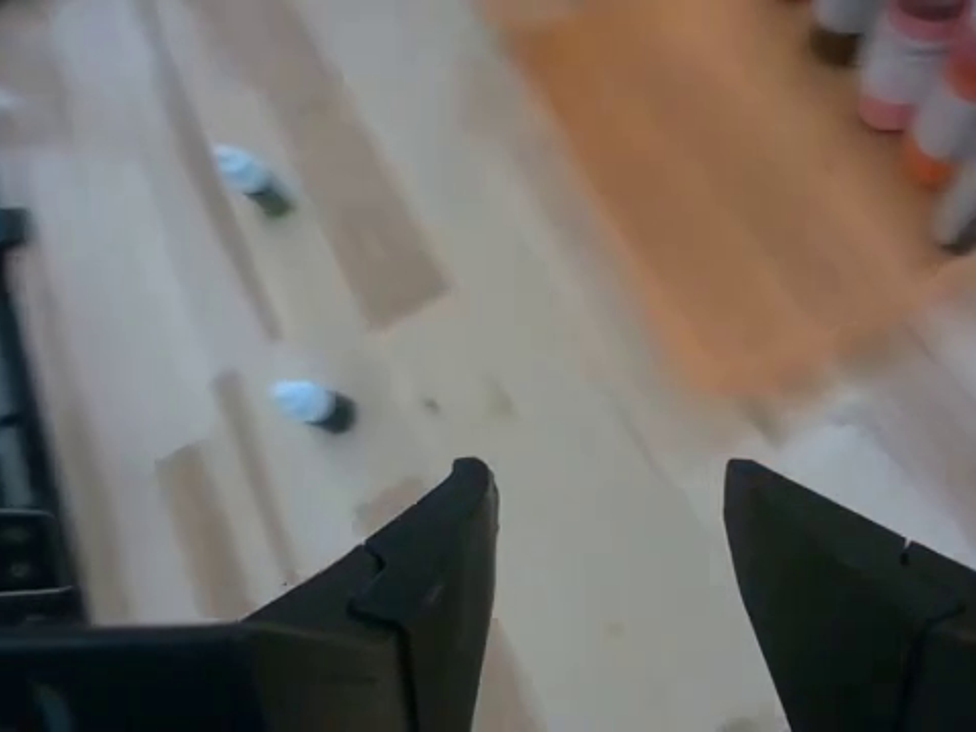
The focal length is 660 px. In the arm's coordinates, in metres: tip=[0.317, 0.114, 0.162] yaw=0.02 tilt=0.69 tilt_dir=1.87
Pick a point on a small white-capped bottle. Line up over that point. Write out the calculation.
Small white-capped bottle: pixel (310, 403)
Spot straight below the gripper: (668, 536)
Error right in the picture ≈ -0.149 m
Error up in the picture ≈ 0.055 m
Picture right, in the arm's axes = (cos(yaw), sin(yaw)) = (cos(0.02), sin(0.02)) = (1.000, 0.020)
Picture up, in the arm's axes = (-sin(yaw), cos(yaw)) = (-0.020, 1.000)
Move = error right × picture right + error up × picture up = -0.149 × (1.000, 0.020) + 0.055 × (-0.020, 1.000) = (-0.150, 0.052) m
Target = tip + move = (0.317, 0.114) + (-0.150, 0.052) = (0.167, 0.166) m
Distance to move = √((-0.150)² + 0.052²) = 0.159 m
Already lined up (within 0.02 m)? 0.159 ≥ 0.02, so no
